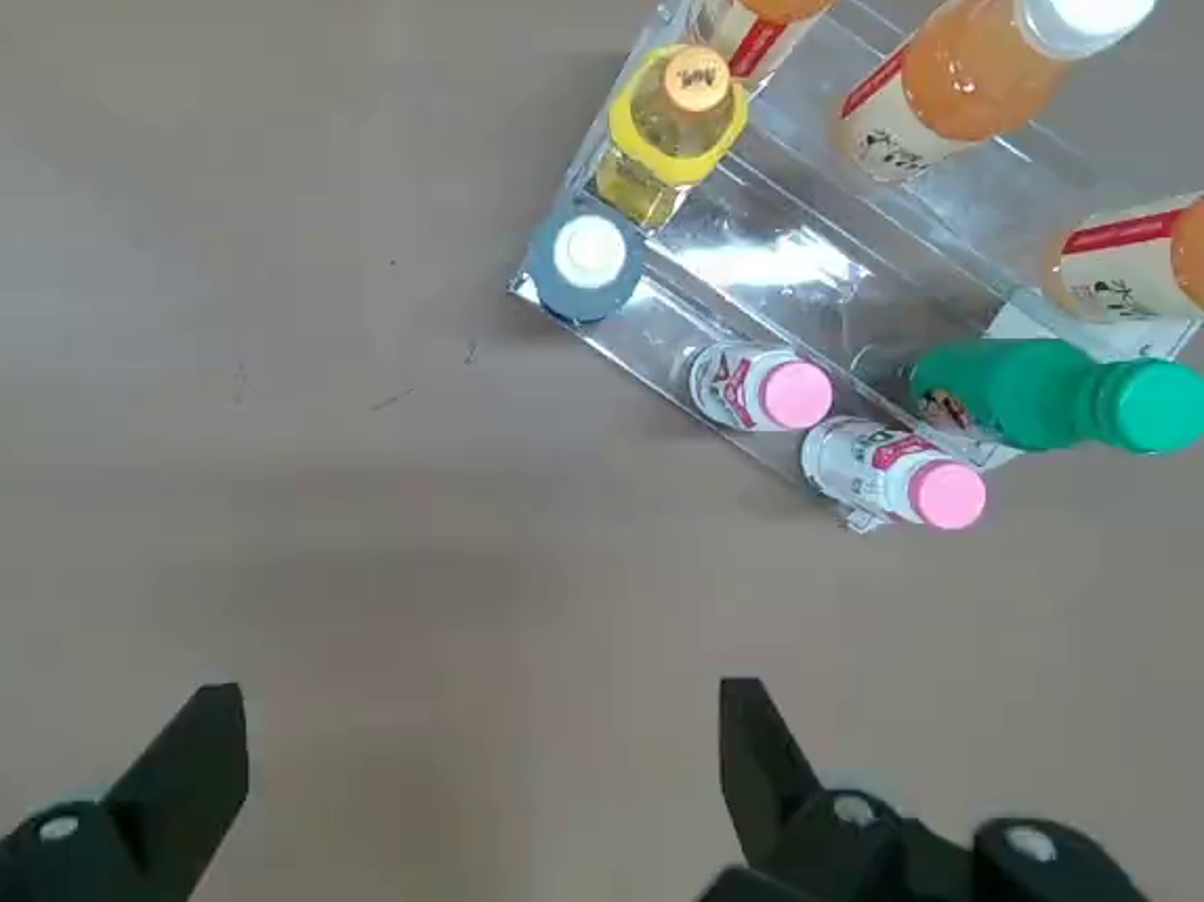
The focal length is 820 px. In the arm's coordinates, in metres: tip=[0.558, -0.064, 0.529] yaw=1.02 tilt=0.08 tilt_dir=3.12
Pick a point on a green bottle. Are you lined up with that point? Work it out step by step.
Green bottle: pixel (1047, 400)
Where the gripper would land: (552, 436)
Gap right in the image ≈ 0.268 m
Gap up in the image ≈ 0.038 m
Image right, in the arm's axes = (cos(yaw), sin(yaw)) = (cos(1.02), sin(1.02)) = (0.523, 0.852)
Image up, in the arm's axes = (-sin(yaw), cos(yaw)) = (-0.852, 0.523)
Move = gap right × image right + gap up × image up = 0.268 × (0.523, 0.852) + 0.038 × (-0.852, 0.523) = (0.108, 0.248) m
Target = tip + move = (0.558, -0.064) + (0.108, 0.248) = (0.666, 0.184) m
Length of the move = √(0.108² + 0.248²) = 0.270 m
Lined up (within 0.02 m)? 0.270 ≥ 0.02, so no
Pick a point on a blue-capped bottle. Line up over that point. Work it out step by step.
Blue-capped bottle: pixel (589, 257)
Where the gripper would land: (552, 436)
Gap right in the image ≈ 0.027 m
Gap up in the image ≈ 0.119 m
Image right, in the arm's axes = (cos(yaw), sin(yaw)) = (cos(1.02), sin(1.02)) = (0.523, 0.852)
Image up, in the arm's axes = (-sin(yaw), cos(yaw)) = (-0.852, 0.523)
Move = gap right × image right + gap up × image up = 0.027 × (0.523, 0.852) + 0.119 × (-0.852, 0.523) = (-0.087, 0.085) m
Target = tip + move = (0.558, -0.064) + (-0.087, 0.085) = (0.471, 0.021) m
Length of the move = √((-0.087)² + 0.085²) = 0.122 m
Lined up to begin with (within 0.02 m)? 0.122 ≥ 0.02, so no
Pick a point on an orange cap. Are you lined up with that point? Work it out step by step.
Orange cap: pixel (698, 76)
Where the gripper would land: (552, 436)
Gap right in the image ≈ 0.073 m
Gap up in the image ≈ 0.185 m
Image right, in the arm's axes = (cos(yaw), sin(yaw)) = (cos(1.02), sin(1.02)) = (0.523, 0.852)
Image up, in the arm's axes = (-sin(yaw), cos(yaw)) = (-0.852, 0.523)
Move = gap right × image right + gap up × image up = 0.073 × (0.523, 0.852) + 0.185 × (-0.852, 0.523) = (-0.119, 0.159) m
Target = tip + move = (0.558, -0.064) + (-0.119, 0.159) = (0.439, 0.095) m
Length of the move = √((-0.119)² + 0.159²) = 0.199 m
Lined up (within 0.02 m)? 0.199 ≥ 0.02, so no
